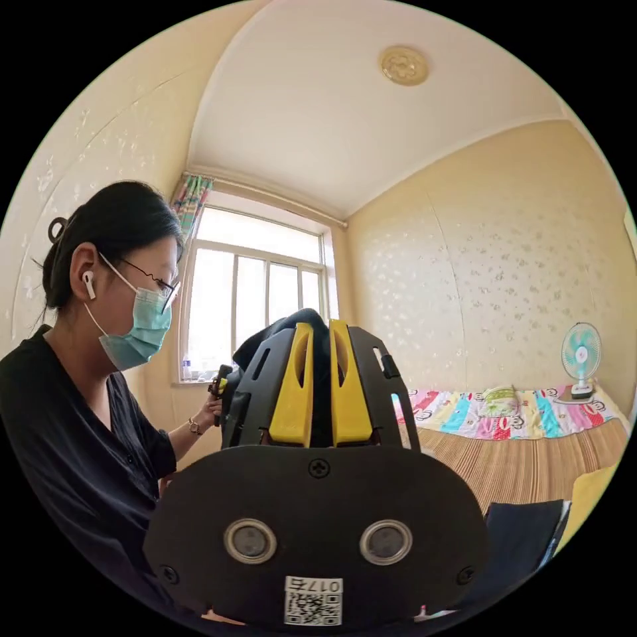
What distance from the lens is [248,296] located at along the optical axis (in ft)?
8.217

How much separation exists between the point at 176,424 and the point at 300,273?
9.228 ft

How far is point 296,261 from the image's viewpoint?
118.82 inches

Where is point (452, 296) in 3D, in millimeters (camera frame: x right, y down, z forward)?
(1602, -353, 1899)

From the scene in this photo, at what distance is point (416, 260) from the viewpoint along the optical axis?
227.6 centimetres

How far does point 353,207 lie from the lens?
3.122 metres

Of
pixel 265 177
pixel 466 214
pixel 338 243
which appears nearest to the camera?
pixel 466 214

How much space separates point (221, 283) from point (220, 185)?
1531 mm

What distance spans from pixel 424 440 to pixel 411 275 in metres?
2.068

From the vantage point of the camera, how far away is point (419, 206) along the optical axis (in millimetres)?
2130

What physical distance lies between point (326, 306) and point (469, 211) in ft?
8.445

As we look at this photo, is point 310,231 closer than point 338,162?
No

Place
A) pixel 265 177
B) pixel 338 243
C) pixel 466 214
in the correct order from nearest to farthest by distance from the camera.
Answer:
pixel 466 214 < pixel 265 177 < pixel 338 243

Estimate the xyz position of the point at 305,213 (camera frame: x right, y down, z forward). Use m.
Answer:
(-0.244, -1.944, 2.910)

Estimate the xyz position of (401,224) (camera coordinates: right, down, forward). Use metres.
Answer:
(1.232, -1.522, 2.417)

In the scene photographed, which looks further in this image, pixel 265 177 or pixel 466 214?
pixel 265 177

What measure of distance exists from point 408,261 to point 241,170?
2.862 m

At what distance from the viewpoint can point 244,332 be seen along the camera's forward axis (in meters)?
2.379

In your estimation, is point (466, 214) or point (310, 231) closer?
point (466, 214)

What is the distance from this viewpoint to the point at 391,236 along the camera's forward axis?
2.567 metres

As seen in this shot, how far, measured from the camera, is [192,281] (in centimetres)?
205.4

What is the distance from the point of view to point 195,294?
81.68 inches

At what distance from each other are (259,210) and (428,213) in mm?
2577
